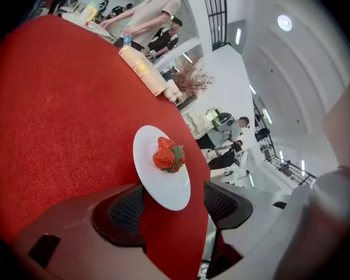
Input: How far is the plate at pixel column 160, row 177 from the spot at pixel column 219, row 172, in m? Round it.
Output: 3.20 m
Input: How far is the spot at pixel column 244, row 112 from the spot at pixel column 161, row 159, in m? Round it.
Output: 3.47 m
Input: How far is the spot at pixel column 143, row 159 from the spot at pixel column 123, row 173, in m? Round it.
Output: 0.03 m
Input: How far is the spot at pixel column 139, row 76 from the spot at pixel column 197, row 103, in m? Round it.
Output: 2.99 m
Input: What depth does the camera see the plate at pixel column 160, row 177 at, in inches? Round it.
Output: 5 in
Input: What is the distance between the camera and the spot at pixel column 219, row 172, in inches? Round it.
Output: 107 in
